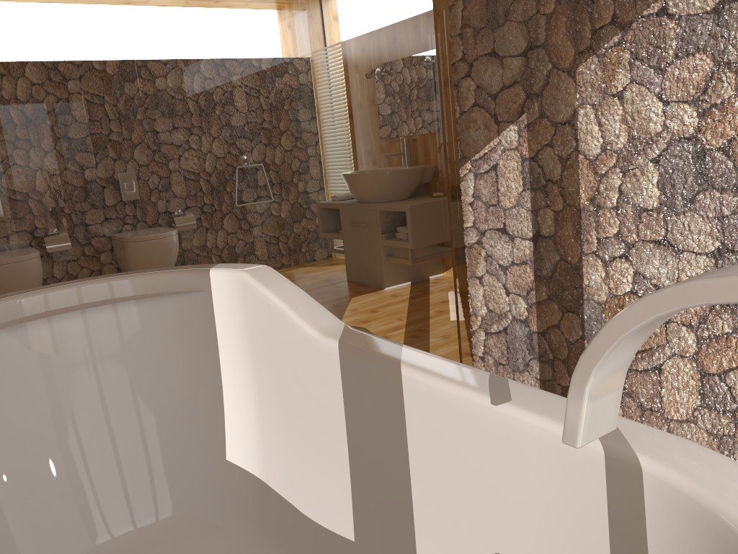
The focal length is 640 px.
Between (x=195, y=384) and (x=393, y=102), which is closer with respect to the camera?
(x=195, y=384)

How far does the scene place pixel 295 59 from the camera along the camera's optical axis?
5265mm

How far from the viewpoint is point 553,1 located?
1.88 metres

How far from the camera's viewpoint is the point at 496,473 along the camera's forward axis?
0.90 meters

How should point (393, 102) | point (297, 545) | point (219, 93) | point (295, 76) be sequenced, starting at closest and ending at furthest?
point (297, 545)
point (393, 102)
point (219, 93)
point (295, 76)

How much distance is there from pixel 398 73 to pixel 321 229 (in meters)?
1.25

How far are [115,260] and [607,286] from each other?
12.3 feet

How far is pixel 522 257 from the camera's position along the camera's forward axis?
2.17m

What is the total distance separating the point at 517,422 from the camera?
85cm

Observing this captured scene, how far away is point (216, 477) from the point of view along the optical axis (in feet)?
5.35

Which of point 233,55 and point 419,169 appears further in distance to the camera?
point 233,55

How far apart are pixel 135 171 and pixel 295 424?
3.74m

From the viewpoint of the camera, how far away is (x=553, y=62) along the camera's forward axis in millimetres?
1919

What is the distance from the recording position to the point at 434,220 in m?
3.99

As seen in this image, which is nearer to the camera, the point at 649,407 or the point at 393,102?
the point at 649,407

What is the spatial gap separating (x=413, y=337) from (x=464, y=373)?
2.18 meters

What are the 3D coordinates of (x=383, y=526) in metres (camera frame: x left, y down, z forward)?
(-0.03, 0.45, 1.16)

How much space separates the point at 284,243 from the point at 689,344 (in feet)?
13.2

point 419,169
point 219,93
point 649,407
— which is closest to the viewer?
point 649,407

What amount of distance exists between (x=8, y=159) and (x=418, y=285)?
9.25 ft

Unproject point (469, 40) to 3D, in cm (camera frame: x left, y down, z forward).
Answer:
(-34, -81, 218)

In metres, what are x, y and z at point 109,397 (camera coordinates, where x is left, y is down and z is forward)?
(0.66, 0.31, 1.64)

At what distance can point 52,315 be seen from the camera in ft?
5.01
